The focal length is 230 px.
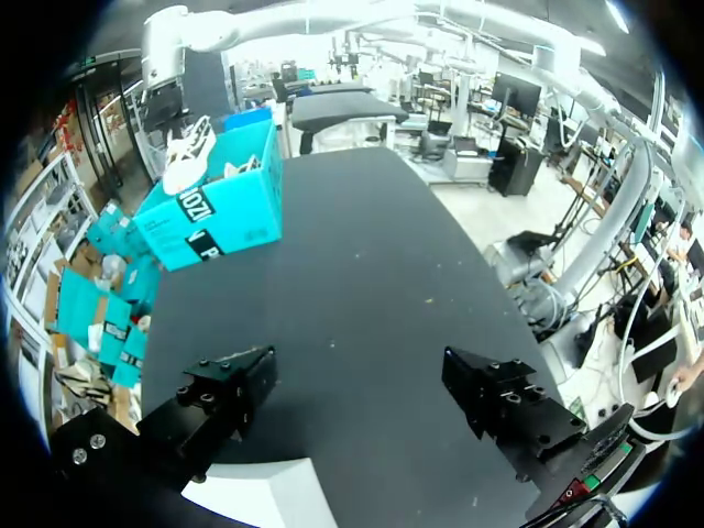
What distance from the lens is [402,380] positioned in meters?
0.28

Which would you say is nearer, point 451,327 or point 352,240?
point 451,327

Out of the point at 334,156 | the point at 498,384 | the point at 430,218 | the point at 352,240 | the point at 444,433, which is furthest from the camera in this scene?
the point at 334,156

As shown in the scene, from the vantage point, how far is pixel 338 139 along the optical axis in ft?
7.59

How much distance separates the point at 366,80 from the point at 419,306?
16.158ft

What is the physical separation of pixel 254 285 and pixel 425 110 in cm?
371.2

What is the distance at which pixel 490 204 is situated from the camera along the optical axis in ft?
5.83

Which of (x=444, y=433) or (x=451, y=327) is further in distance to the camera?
(x=451, y=327)

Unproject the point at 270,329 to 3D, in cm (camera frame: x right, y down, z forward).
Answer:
(-13.2, 8.8, 32.3)

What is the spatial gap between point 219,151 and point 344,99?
1322 millimetres

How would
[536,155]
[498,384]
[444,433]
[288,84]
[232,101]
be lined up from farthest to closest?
[288,84] > [536,155] > [232,101] > [444,433] > [498,384]

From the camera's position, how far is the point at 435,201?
1.711 ft

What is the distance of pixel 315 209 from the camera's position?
49.9cm

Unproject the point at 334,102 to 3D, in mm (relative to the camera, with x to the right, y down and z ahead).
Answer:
(-168, -1203, 1351)

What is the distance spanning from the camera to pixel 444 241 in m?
0.43

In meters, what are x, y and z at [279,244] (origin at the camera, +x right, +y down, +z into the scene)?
(-0.152, -0.049, 0.431)

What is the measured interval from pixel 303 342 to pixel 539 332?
108.5cm

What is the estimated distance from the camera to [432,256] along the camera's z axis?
0.41m

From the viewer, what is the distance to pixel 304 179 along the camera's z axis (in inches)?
23.14

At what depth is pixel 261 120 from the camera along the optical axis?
3.564ft

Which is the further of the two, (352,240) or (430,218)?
(430,218)

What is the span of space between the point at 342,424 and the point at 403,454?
0.09m

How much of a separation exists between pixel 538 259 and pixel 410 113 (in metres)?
2.59
